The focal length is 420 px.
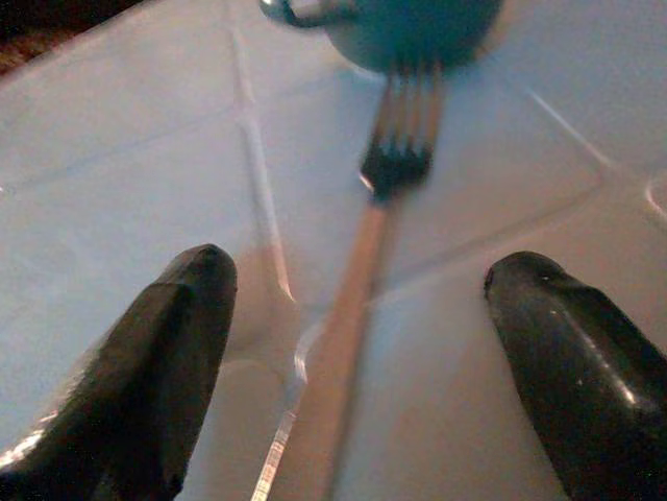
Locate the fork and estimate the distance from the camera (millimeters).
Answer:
(360, 271), 112 millimeters

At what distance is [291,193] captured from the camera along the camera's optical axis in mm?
136

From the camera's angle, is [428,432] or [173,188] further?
[173,188]

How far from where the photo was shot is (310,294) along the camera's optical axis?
110mm

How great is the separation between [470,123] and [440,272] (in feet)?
0.208

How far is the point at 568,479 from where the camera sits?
71 mm

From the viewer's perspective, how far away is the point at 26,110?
0.679 feet

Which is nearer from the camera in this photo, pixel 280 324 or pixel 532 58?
pixel 280 324

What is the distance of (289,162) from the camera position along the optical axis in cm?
14.7

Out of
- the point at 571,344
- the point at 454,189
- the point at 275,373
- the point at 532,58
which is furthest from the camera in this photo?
the point at 532,58

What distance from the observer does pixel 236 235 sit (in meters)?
0.128

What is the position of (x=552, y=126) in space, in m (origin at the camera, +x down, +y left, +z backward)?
(-0.039, -0.074, -0.138)

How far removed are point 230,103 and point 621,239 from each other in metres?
0.150

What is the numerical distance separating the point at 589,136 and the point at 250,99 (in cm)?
12.9

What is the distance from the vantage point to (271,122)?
165 millimetres

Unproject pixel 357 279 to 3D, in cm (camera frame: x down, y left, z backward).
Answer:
(0.9, -0.7, -11.1)

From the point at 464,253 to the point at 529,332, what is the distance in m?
0.033

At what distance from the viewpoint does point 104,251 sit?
133mm
